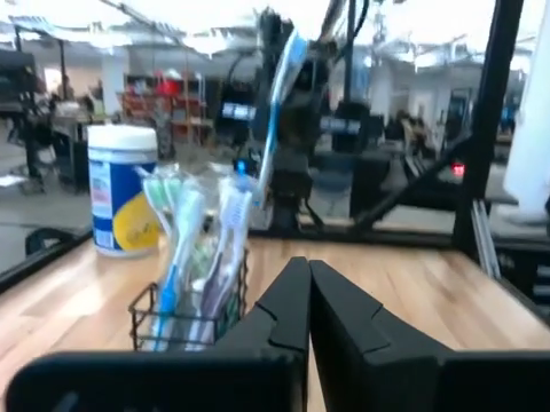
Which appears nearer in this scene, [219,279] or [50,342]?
[219,279]

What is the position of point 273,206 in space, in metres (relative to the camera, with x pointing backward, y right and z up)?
(-0.823, -0.004, -0.002)

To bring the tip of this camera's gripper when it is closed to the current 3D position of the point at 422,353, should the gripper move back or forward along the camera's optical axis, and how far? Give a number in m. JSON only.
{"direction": "back", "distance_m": 0.053}

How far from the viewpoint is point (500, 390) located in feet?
0.118

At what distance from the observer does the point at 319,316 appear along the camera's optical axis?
85mm

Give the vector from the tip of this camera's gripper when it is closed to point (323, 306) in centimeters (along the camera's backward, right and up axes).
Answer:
(2.8, 0.1, -0.2)

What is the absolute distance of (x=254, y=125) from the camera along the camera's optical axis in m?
0.420

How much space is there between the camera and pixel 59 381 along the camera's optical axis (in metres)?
0.035

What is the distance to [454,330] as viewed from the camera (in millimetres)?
519

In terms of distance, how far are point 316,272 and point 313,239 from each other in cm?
74.5

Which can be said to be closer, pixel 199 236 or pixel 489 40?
pixel 199 236

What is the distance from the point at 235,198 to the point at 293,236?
1.741 feet

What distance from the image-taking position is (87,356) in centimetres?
3.5

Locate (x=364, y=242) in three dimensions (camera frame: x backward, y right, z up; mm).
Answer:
(-837, 203, -82)

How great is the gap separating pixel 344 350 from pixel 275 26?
2.399ft

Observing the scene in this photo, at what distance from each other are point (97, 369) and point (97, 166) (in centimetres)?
67.0

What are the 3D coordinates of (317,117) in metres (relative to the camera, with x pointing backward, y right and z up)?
(-0.474, 0.055, 0.113)

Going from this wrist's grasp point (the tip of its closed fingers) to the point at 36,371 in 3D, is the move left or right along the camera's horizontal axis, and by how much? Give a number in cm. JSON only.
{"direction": "left", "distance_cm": 3.2}

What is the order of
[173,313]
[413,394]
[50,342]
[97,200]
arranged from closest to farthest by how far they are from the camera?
[413,394] < [173,313] < [50,342] < [97,200]

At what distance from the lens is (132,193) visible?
0.654 m

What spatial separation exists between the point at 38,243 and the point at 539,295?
110.0 centimetres

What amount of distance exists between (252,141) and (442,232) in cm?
63.7

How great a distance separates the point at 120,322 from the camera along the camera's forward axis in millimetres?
484

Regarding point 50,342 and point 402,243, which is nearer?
point 50,342

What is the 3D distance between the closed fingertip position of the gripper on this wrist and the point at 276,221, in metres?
0.729

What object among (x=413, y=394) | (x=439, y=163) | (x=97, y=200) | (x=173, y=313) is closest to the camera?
(x=413, y=394)

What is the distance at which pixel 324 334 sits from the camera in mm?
82
